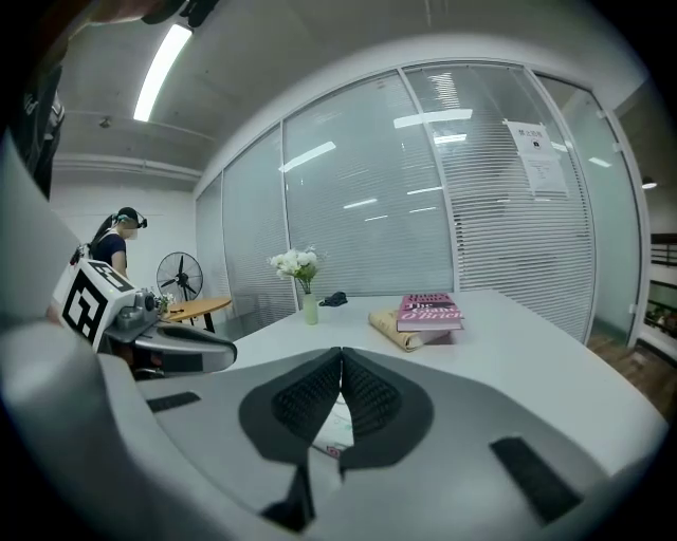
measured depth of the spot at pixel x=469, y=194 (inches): 26.7
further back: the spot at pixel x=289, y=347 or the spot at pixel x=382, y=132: spot at pixel x=382, y=132
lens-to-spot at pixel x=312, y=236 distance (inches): 44.2
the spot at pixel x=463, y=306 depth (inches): 21.2
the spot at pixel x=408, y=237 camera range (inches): 33.5
